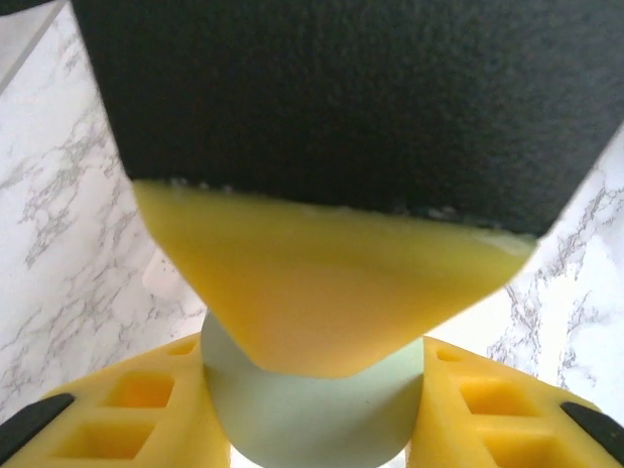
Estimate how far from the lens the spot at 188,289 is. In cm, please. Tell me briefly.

About 35 cm from the camera.

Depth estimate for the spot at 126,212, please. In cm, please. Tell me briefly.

Around 40 cm.

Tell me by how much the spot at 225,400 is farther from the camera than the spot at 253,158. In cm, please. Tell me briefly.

Roughly 4 cm farther from the camera.

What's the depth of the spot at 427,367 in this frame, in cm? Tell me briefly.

About 7 cm.

